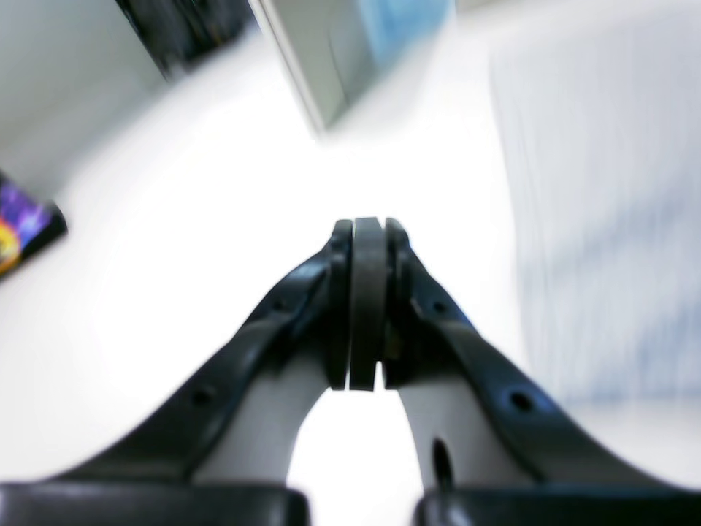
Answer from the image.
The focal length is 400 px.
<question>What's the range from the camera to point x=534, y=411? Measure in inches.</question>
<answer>About 2.4 inches</answer>
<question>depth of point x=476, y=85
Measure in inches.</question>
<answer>About 19.2 inches</answer>
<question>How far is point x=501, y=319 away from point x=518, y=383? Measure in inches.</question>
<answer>About 8.0 inches</answer>
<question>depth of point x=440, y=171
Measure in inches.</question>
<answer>About 15.7 inches</answer>
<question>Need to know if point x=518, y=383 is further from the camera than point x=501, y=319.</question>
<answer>Nope</answer>
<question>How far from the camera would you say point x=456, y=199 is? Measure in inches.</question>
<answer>About 14.1 inches</answer>
